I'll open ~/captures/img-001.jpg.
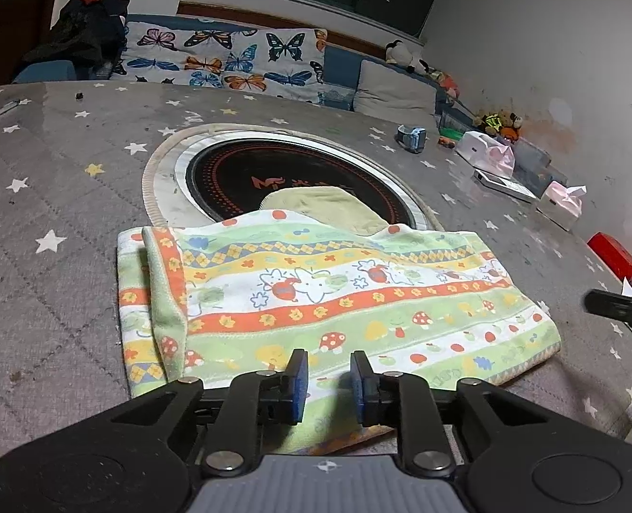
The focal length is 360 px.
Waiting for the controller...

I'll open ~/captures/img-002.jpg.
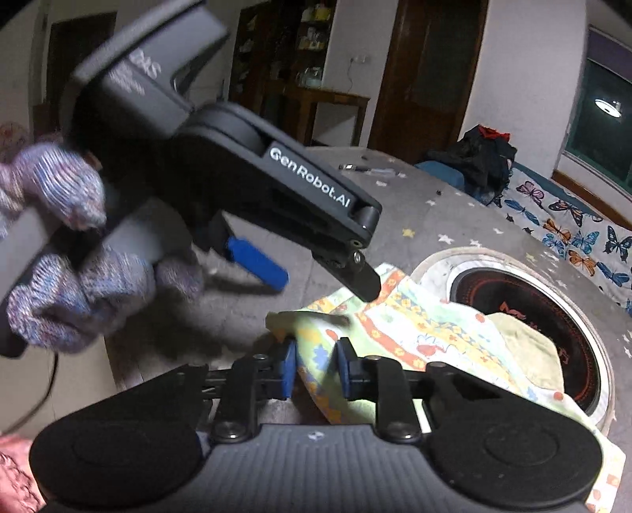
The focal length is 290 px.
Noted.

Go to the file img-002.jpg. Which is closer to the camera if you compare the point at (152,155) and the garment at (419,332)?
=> point at (152,155)
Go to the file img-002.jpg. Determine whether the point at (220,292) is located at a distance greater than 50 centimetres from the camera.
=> no
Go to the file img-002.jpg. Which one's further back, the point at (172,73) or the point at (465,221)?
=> point at (465,221)
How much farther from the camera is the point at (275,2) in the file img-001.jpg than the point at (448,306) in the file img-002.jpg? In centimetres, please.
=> 185.4
